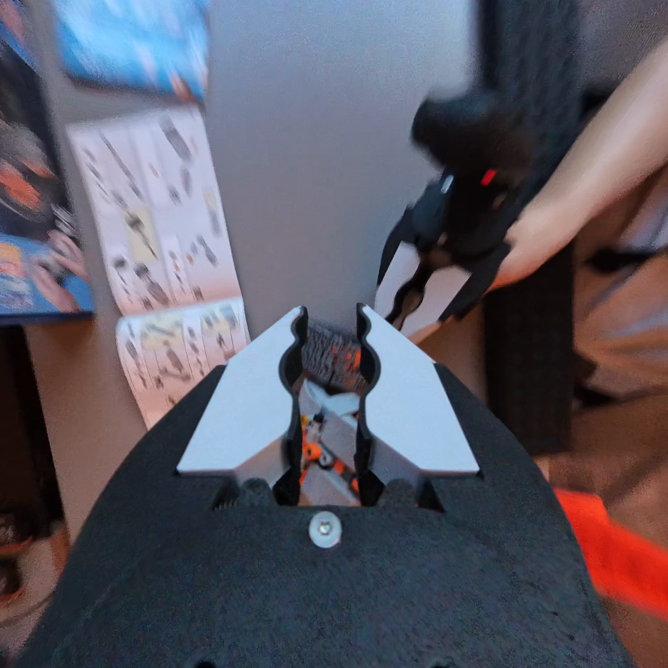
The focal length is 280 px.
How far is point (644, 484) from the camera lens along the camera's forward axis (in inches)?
47.41

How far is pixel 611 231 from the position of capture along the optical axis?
32.5 cm

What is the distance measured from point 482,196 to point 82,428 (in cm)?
44.5

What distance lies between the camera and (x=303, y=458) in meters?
0.200

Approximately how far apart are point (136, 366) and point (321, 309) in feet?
0.648

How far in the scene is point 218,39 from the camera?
0.883 ft

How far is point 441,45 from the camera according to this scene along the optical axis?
0.941 feet

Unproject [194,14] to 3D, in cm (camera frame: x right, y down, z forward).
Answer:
(-13.0, -29.9, 26.2)

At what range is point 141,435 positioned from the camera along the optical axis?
1.024 feet

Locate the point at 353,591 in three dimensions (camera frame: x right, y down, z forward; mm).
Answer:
(3, 40, 43)

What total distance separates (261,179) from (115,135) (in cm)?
14.2

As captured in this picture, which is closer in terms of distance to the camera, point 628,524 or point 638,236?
point 638,236

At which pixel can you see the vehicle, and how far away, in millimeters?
[328,361], 241 millimeters

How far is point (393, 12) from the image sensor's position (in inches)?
10.96

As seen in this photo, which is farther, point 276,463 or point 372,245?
point 372,245

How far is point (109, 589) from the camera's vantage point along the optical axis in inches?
1.72

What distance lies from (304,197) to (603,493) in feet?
5.563

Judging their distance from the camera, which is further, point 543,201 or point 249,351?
point 543,201
